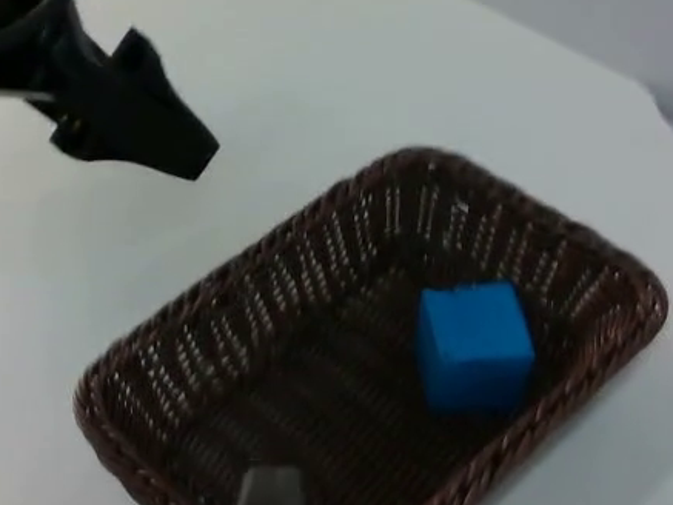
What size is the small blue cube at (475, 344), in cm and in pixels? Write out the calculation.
Physical span: about 6.7 cm
Edges: (475, 287), (475, 410)
Apparent span = 410 - 287 = 123 px
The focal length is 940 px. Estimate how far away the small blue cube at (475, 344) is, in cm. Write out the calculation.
Depth = focal length * physical span / apparent span = 940 * 6.7 / 123 = 51.2 cm
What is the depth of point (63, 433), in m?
0.549
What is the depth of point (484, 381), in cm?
48.9
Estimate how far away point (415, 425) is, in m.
0.515
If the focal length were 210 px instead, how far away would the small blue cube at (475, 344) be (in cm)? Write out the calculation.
Depth = focal length * physical span / apparent span = 210 * 6.7 / 123 = 11.4 cm
